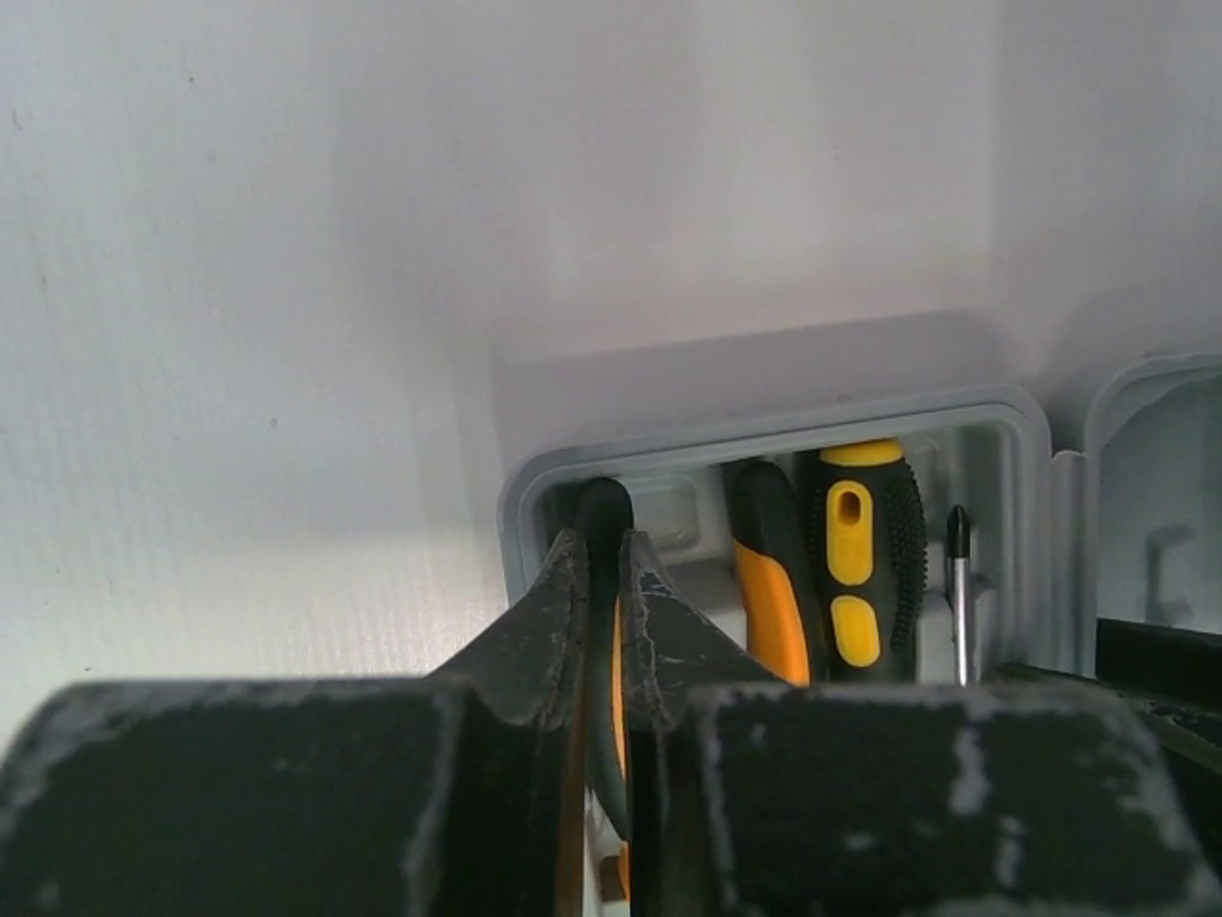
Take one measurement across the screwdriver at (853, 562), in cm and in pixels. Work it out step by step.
Actual span ≈ 2.4 cm
Endpoints: (812, 564), (925, 559)
Span in the image = √((925 - 812)² + (564 - 559)²) = 113 px
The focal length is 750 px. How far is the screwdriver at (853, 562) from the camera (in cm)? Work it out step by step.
Distance from the camera = focal length × actual span / span in the image = 750 × 2.4 / 113 = 15.9 cm
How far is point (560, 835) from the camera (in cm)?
6.2
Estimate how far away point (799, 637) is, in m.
0.16
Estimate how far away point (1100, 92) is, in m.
0.17
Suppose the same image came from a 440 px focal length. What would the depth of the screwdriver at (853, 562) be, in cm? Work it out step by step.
Distance from the camera = focal length × actual span / span in the image = 440 × 2.4 / 113 = 9.3 cm
